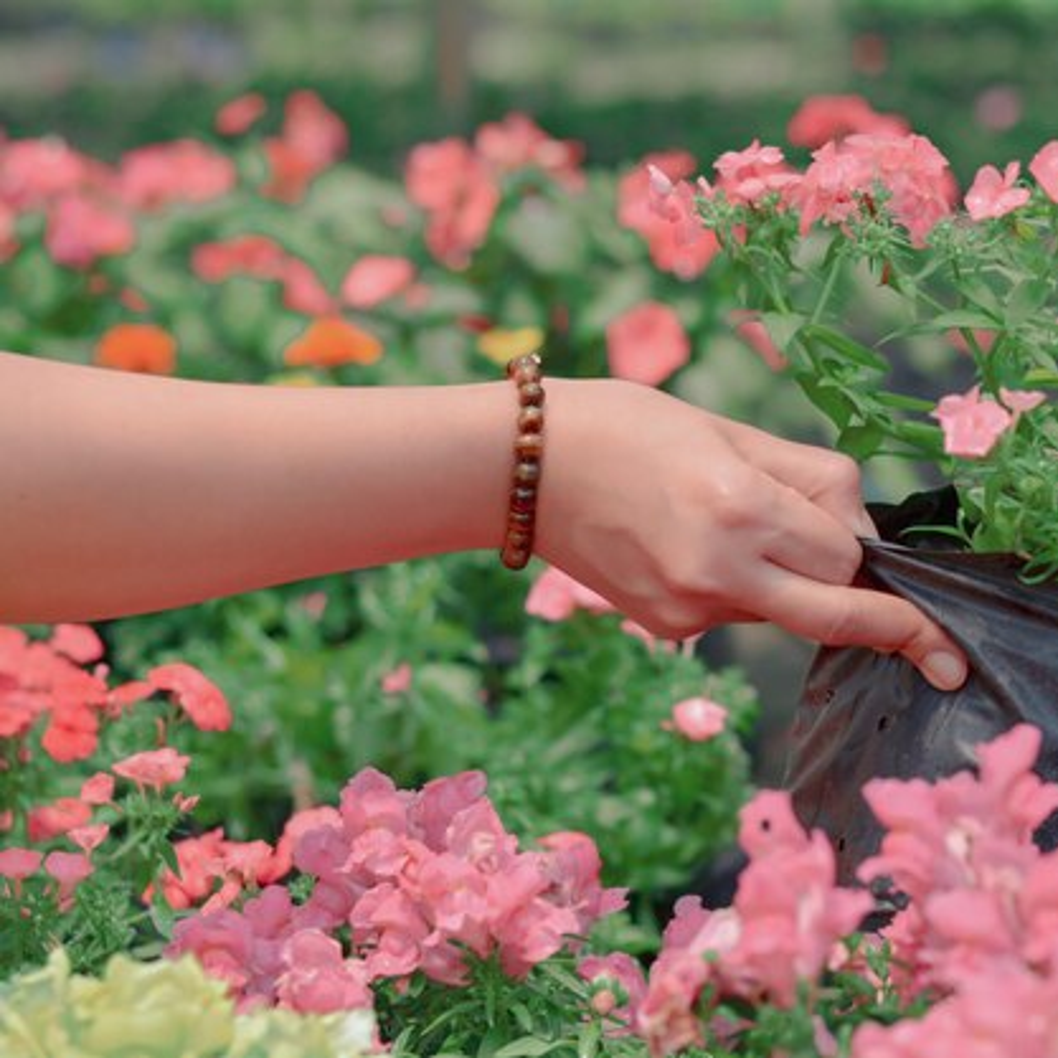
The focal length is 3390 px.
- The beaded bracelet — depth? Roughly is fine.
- Around 38 inches
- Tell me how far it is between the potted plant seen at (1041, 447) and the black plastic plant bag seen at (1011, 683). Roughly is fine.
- Around 3 inches
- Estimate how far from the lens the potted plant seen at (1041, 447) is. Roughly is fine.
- Around 38 inches
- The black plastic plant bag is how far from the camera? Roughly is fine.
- Around 38 inches
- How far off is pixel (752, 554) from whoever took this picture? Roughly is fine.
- Around 37 inches
